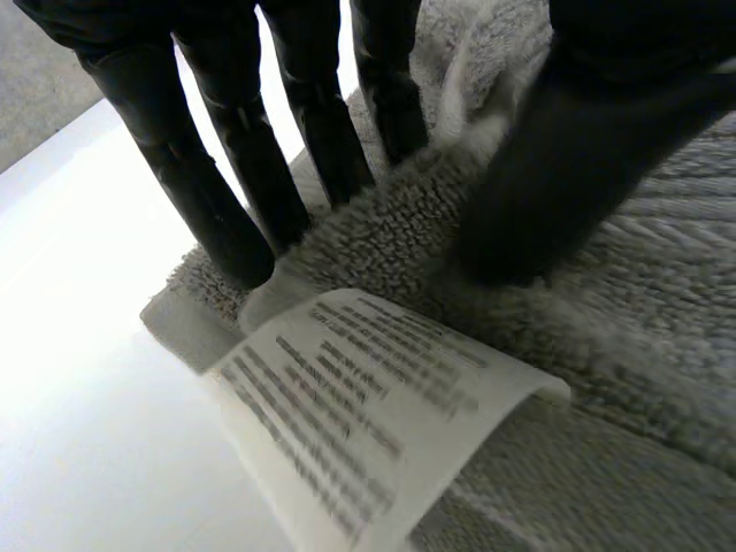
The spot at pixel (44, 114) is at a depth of 49 centimetres.
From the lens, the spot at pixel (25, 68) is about 46 centimetres away.
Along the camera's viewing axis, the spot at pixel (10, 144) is 48 centimetres out.
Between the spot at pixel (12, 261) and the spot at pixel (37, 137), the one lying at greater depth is the spot at pixel (37, 137).
